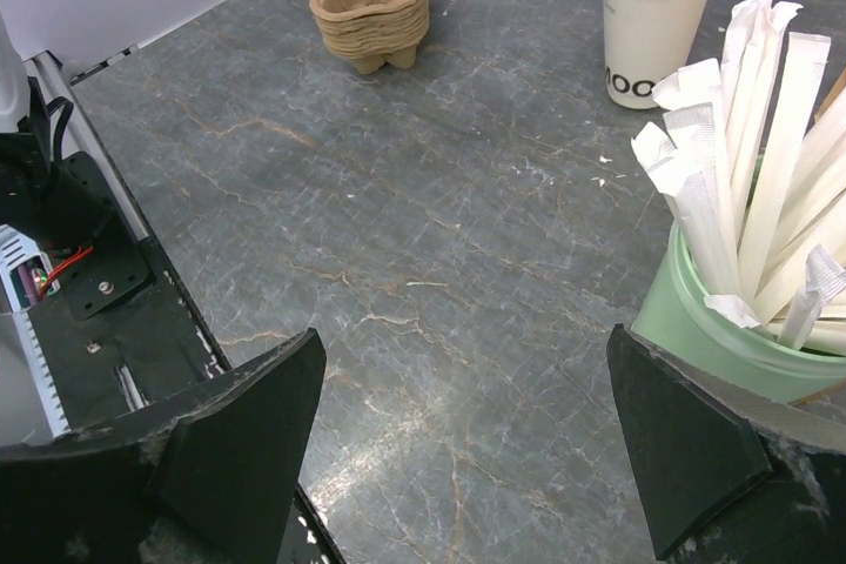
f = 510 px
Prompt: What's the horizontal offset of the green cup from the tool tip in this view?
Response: That's 5.3 inches to the right.

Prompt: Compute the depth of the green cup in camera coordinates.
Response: Its depth is about 8.4 inches.

